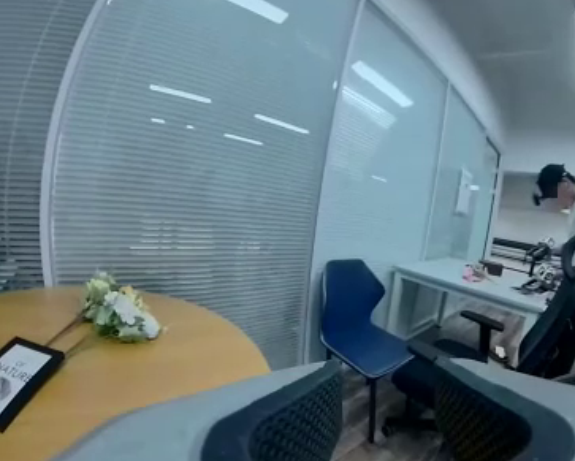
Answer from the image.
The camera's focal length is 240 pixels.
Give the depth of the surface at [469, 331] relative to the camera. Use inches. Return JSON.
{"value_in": 72.3}
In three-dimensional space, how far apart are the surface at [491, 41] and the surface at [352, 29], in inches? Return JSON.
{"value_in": 97.3}
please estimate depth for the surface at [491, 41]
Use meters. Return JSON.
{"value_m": 1.779}
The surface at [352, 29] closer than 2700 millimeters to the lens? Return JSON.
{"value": true}
